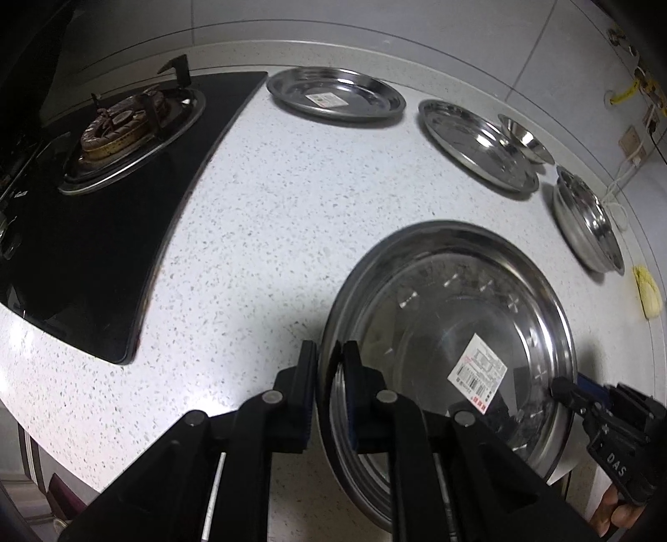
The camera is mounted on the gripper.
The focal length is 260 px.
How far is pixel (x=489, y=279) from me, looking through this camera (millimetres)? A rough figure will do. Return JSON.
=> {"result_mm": 157}
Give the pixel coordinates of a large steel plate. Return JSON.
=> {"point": [450, 334]}
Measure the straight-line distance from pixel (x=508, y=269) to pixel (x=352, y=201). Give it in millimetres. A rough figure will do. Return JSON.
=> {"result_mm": 127}
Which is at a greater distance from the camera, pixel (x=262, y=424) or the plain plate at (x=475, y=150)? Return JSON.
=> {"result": "plain plate at (x=475, y=150)"}
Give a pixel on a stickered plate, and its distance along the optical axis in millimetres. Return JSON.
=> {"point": [334, 94], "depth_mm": 267}
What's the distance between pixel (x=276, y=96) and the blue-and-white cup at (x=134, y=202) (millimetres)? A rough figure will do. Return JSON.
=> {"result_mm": null}
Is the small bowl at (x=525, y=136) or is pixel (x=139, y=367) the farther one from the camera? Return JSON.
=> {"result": "small bowl at (x=525, y=136)"}
